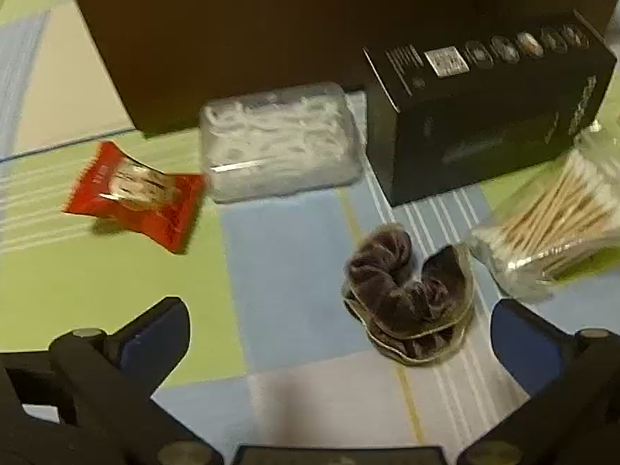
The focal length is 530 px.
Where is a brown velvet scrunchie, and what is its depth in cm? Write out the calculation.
Position in the image: (416, 322)
Endpoints: (346, 276), (468, 315)
Apparent span = sqrt((468 - 346)^2 + (315 - 276)^2) = 128 px
Actual span ≈ 5.6 cm
Depth = focal length * actual span / apparent span = 530 * 5.6 / 128 = 23.2 cm
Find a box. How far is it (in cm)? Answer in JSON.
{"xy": [464, 106], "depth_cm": 23.6}
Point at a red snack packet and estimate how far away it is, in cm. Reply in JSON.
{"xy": [150, 201], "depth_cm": 26.7}
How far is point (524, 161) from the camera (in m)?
0.289
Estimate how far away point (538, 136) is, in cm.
27.4
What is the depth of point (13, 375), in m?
0.080
